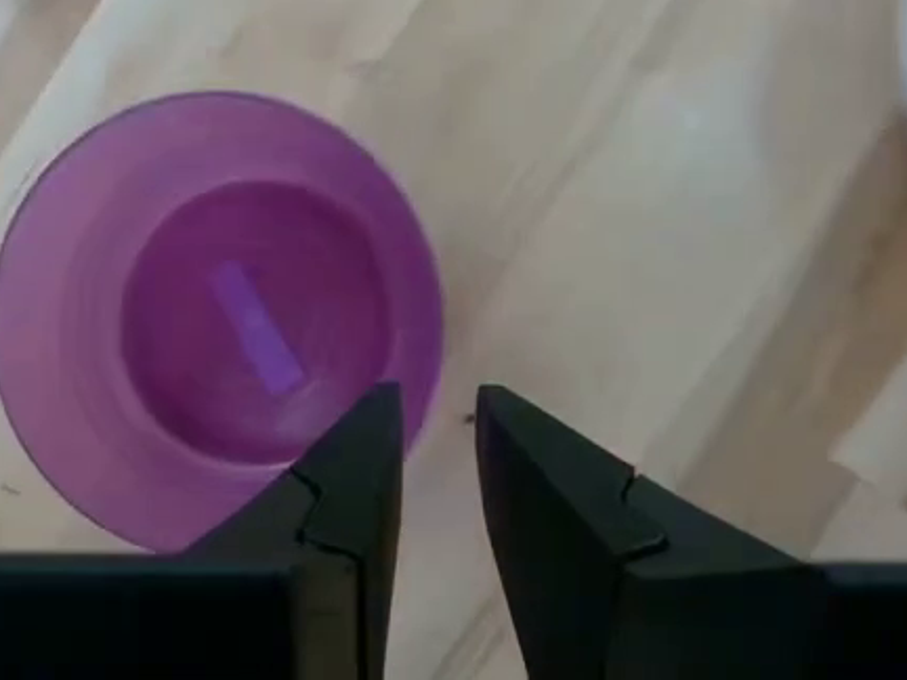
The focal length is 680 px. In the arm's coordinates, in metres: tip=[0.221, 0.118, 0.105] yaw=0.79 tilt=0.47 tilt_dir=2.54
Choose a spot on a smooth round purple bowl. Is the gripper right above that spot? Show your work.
Smooth round purple bowl: at (217, 317)
Where the gripper would land: (442, 410)
Error right in the picture ≈ -0.071 m
Error up in the picture ≈ 0.029 m
Picture right, in the arm's axes = (cos(yaw), sin(yaw)) = (cos(0.79), sin(0.79)) = (0.704, 0.710)
Picture up, in the arm's axes = (-sin(yaw), cos(yaw)) = (-0.710, 0.704)
Move = error right * picture right + error up * picture up = -0.071 * (0.704, 0.710) + 0.029 * (-0.710, 0.704) = (-0.071, -0.030) m
Goal = tip + move = (0.221, 0.118) + (-0.071, -0.030) = (0.150, 0.088) m
Length of the move = sqrt((-0.071)^2 + (-0.030)^2) = 0.077 m
Lined up (within 0.02 m)? 0.077 >= 0.02, so no
